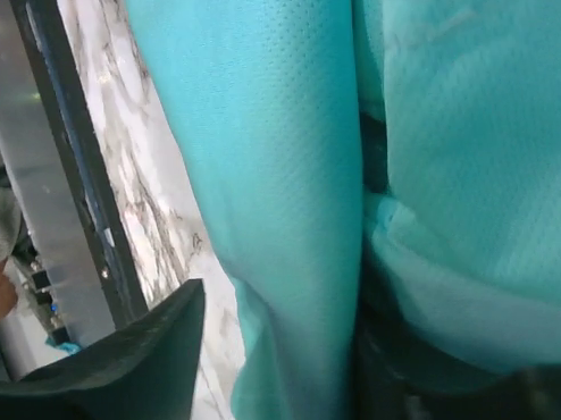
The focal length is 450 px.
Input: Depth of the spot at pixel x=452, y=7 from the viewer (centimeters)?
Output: 7.9 cm
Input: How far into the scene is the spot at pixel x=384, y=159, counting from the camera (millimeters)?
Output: 103 mm
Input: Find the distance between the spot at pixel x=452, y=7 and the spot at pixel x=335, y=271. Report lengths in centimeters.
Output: 5.9 cm
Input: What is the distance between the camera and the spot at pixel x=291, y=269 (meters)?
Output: 0.106 m
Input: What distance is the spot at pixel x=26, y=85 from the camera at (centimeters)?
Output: 44.7 cm
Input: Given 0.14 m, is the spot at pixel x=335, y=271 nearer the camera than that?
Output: yes
